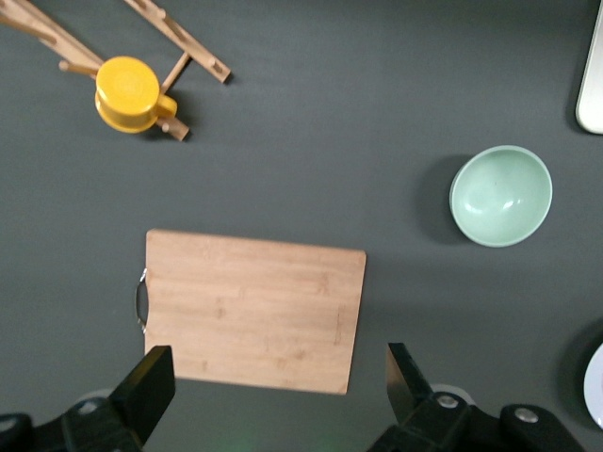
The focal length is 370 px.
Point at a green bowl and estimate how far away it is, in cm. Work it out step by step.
Location: (501, 192)
Endpoints: (464, 233), (539, 158)
Size in the image = √((539 − 464)² + (233 − 158)²) = 106 px
True size ≈ 13.7 cm
Depth = focal length × true size / size in the image = 370 × 13.7 / 106 = 47.8 cm
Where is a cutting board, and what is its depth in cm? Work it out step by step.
Location: (256, 313)
Endpoints: (149, 301), (356, 323)
Size in the image = √((356 − 149)² + (323 − 301)²) = 208 px
True size ≈ 32.6 cm
Depth = focal length × true size / size in the image = 370 × 32.6 / 208 = 58.0 cm
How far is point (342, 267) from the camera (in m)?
0.552
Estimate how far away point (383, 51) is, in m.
0.506
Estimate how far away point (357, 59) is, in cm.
50.8
